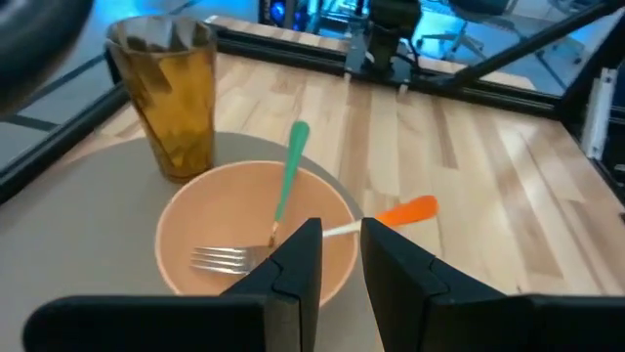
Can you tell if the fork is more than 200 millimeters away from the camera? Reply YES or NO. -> YES
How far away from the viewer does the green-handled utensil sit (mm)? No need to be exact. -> About 288 millimeters
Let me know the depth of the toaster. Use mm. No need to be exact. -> Toaster not found
